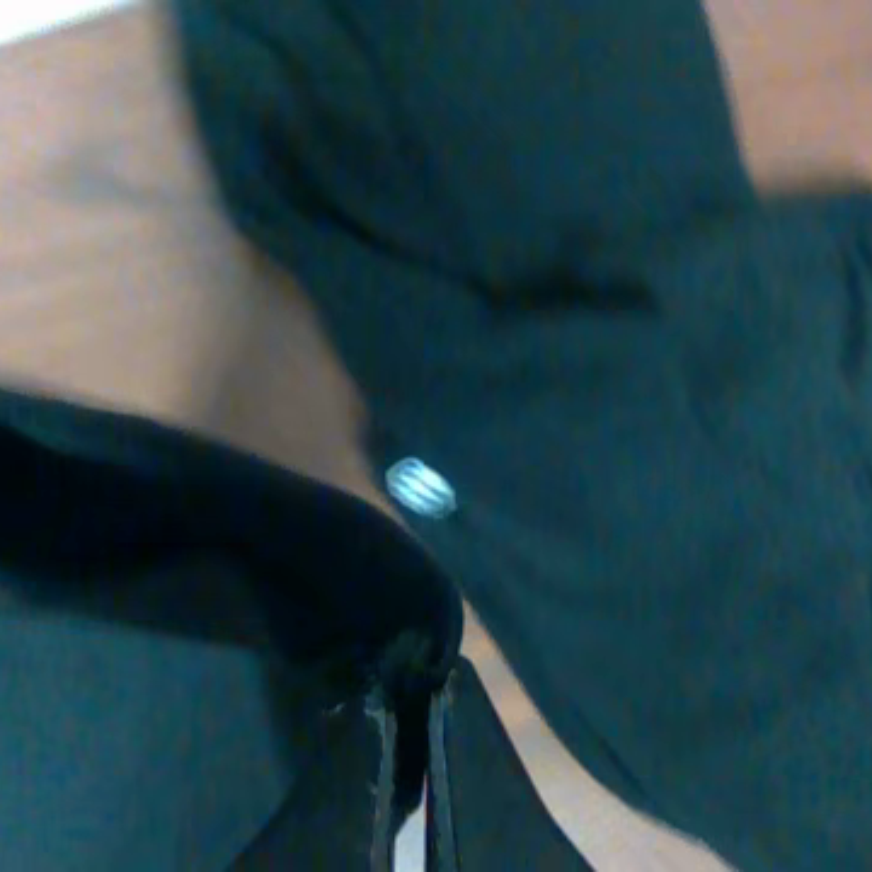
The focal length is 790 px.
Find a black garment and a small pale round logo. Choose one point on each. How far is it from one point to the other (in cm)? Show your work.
Black garment: pixel (621, 337), depth ~ 29.1 cm
Small pale round logo: pixel (420, 488), depth ~ 29.5 cm
Offset across the image ~ 9.3 cm
Depth offset = 29.5 - 29.1 = 0.4 cm
Total distance = sqrt(offset across the image**2 + depth offset**2) = sqrt(9.3**2 + 0.4**2) = 9.3 cm
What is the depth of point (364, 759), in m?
0.069
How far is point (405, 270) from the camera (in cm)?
30.7
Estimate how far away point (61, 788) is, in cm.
27.1
